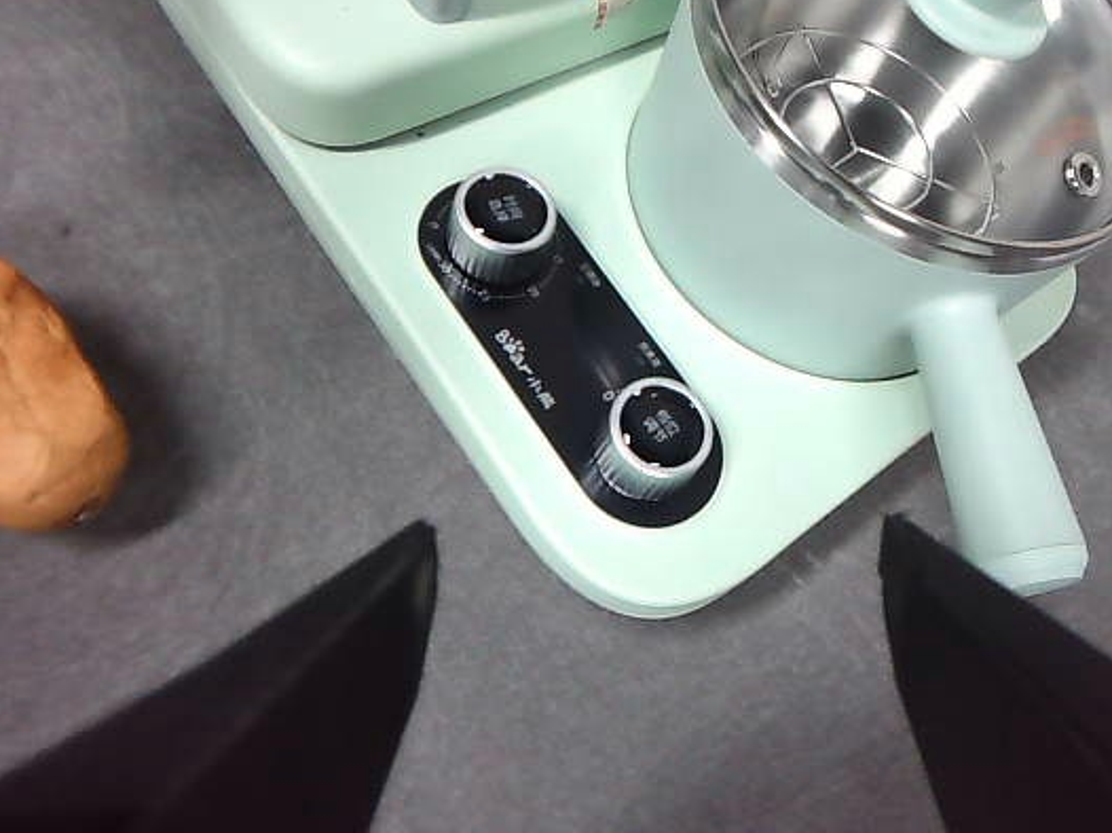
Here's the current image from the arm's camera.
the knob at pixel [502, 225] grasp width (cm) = 3
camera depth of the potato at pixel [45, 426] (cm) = 26
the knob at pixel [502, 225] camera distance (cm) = 30
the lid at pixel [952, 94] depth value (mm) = 333
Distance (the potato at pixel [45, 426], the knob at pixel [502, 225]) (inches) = 5
